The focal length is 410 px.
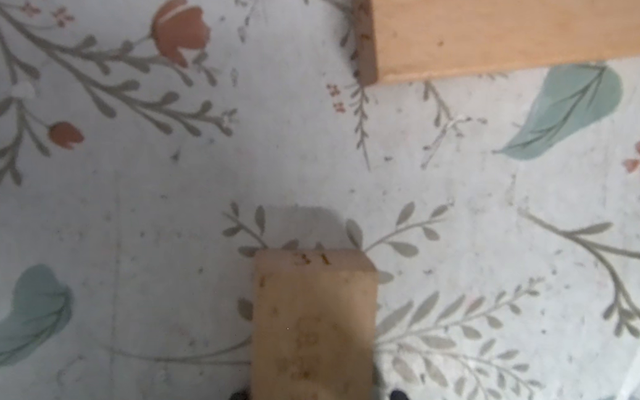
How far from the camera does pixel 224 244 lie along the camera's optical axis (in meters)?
0.09

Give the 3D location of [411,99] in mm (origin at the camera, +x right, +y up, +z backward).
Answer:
(21, 22, -94)

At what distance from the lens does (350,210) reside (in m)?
0.10

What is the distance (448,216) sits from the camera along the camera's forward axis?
0.328 feet

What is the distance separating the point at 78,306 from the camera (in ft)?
0.30

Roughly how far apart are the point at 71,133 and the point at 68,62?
1.3 centimetres

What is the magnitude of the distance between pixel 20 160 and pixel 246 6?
0.06 metres

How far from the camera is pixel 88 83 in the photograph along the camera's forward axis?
0.08 metres

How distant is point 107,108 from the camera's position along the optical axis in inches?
3.34

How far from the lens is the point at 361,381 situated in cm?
8.7

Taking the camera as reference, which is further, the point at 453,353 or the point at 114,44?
the point at 453,353

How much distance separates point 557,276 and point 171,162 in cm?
9.7

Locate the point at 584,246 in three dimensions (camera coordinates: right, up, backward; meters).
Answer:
(0.067, -0.011, -0.107)

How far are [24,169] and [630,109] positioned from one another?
13.9cm

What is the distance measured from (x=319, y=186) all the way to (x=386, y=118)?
21mm

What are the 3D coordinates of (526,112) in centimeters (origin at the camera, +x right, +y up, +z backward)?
(4.9, 2.0, -9.9)

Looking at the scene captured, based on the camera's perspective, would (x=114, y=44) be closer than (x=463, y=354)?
Yes

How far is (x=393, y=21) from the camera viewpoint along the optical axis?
0.252 ft

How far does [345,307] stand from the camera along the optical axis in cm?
8.4

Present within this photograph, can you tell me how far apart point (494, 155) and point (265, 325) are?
2.51 inches

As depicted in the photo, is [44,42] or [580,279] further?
[580,279]
